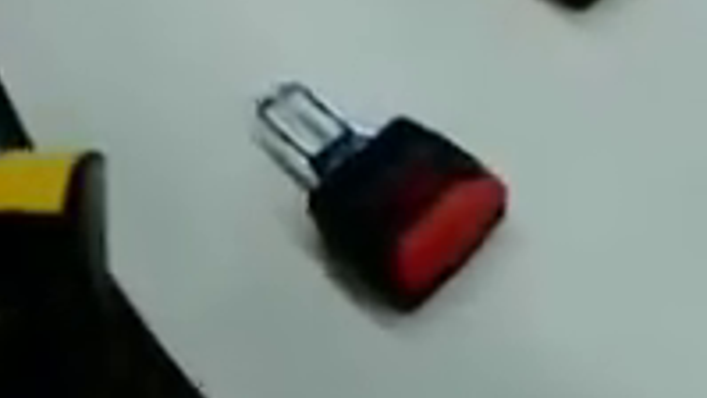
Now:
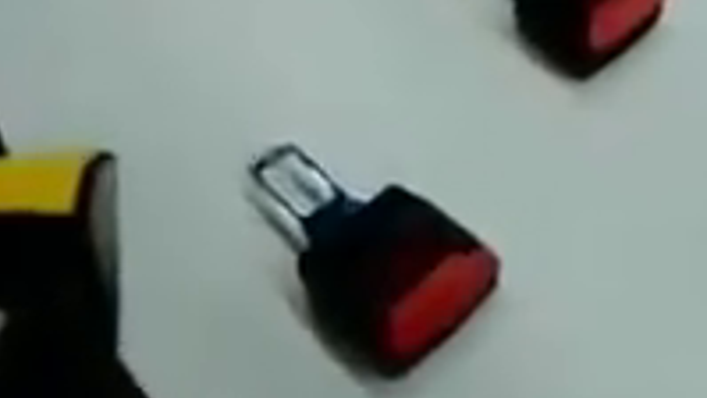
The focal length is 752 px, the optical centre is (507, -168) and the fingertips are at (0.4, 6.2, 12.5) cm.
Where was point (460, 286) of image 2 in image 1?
[468, 216]
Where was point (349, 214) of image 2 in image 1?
[357, 150]
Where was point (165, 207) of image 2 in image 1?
[171, 155]
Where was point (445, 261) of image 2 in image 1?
[453, 190]
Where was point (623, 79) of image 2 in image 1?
[620, 9]
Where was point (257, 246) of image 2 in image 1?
[266, 187]
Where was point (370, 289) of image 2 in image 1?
[379, 222]
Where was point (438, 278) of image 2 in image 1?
[447, 209]
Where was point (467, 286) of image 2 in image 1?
[475, 215]
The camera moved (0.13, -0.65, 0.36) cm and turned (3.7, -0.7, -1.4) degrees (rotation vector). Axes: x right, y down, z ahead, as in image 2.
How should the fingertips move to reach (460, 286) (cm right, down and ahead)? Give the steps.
Same point in image 1: (468, 216)
Lens distortion: too large to triangulate
Estimated depth: about 19.7 cm
Right of the camera: about -1.4 cm
Down from the camera: about 13.7 cm
Offset = (right, down, depth) - fingertips = (-1.4, 13.7, 19.7) - (0.4, 6.2, 12.5) = (-1.8, 7.5, 7.2) cm
If I closed now, would that point be between the fingertips? no
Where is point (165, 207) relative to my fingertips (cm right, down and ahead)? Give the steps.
Same point in image 1: (171, 155)
Lens distortion: too large to triangulate
Estimated depth: about 22.4 cm
Right of the camera: about -12.2 cm
Down from the camera: about 13.4 cm
Offset = (right, down, depth) - fingertips = (-12.2, 13.4, 22.4) - (0.4, 6.2, 12.5) = (-12.6, 7.2, 9.9) cm
If I closed now, would that point be between the fingertips? no
